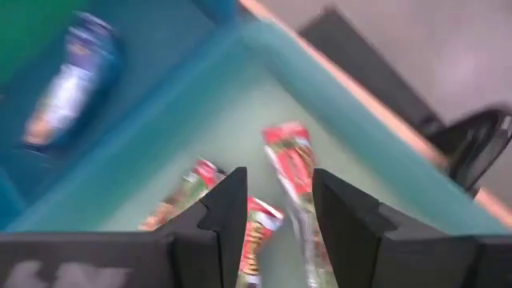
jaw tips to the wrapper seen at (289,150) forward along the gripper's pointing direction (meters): 0.063
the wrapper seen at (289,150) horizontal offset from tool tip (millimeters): 12 to the right
